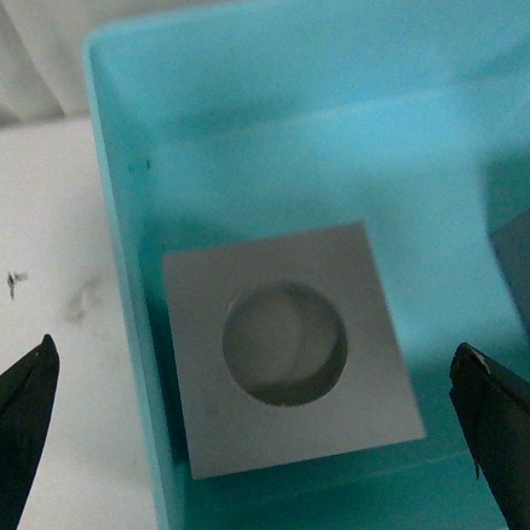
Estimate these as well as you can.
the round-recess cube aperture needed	3 in.
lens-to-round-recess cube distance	8 in.
